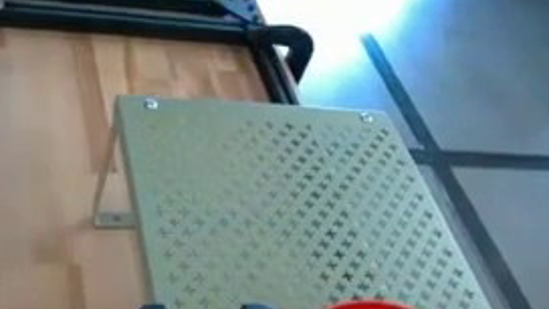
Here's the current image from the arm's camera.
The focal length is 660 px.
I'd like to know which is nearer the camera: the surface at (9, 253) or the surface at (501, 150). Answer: The surface at (9, 253), it seems.
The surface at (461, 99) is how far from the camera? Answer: I'd estimate 2704 millimeters.
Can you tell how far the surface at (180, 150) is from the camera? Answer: Its depth is about 439 millimeters.
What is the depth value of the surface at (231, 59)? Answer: Approximately 773 millimeters.
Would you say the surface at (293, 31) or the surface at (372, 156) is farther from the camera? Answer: The surface at (293, 31) is further.
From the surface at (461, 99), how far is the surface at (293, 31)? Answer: They're about 2037 millimeters apart.
